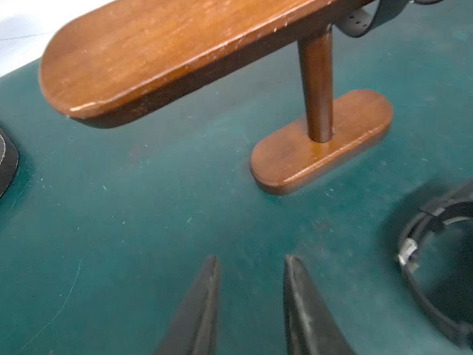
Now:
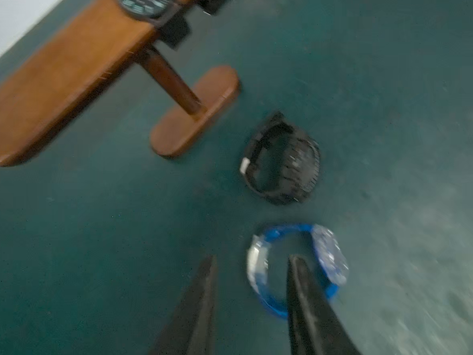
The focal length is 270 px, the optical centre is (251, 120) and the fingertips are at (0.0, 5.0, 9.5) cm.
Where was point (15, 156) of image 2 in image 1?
[103, 109]
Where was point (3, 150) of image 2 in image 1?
[92, 93]
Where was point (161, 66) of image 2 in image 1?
[326, 54]
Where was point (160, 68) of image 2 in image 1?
[323, 56]
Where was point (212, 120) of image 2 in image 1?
[341, 160]
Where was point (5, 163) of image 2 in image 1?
[85, 116]
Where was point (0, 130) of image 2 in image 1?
[99, 61]
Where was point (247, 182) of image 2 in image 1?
[409, 282]
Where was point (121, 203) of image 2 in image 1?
[189, 229]
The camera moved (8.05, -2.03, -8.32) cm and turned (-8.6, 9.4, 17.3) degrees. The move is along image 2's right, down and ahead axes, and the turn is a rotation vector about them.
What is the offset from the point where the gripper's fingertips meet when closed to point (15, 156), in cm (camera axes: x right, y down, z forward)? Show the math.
Match in image 1: (103, 109)
Lens distortion: small
Without the rotation = (103, 109) rotated by (8.6, -9.4, -17.3) degrees = (36, 122)
Shift in y = 122 − 156 = -34 px
Pixels from centre = 122 − 120 = 2 px
Depth = (focal length × move down − pixels from centre × move ahead) ÷ shift = (270 × (-2.03) − 2 × (-8.32)) ÷ (-34) = (-548.1 − (-16.64)) ÷ (-34) = -531.46 ÷ (-34) = 15.6 cm
Right of the camera ≈ -13.7 cm
Down from the camera ≈ 1.9 cm
Offset = (right, down, depth) − fingertips = (-13.7, 1.9, 15.6) − (0.0, 5.0, 9.5) = (-13.7, -3.1, 6.1) cm
If I closed now, would that point be between the fingertips? no
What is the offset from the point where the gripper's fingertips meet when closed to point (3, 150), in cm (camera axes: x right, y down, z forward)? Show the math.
Match in image 1: (92, 93)
Lens distortion: small
Without the rotation = (92, 93) rotated by (8.6, -9.4, -17.3) degrees = (15, 109)
Shift in y = 109 − 150 = -41 px
Pixels from centre = 109 − 120 = -11 px
Depth = (focal length × move down − pixels from centre × move ahead) ÷ shift = (270 × (-2.03) − (-11) × (-8.32)) ÷ (-41) = (-548.1 − 91.52) ÷ (-41) = -639.62 ÷ (-41) = 15.6 cm
Right of the camera ≈ -14.4 cm
Down from the camera ≈ 1.6 cm
Offset = (right, down, depth) − fingertips = (-14.4, 1.6, 15.6) − (0.0, 5.0, 9.5) = (-14.4, -3.4, 6.1) cm
If I closed now, would that point be between the fingertips? no
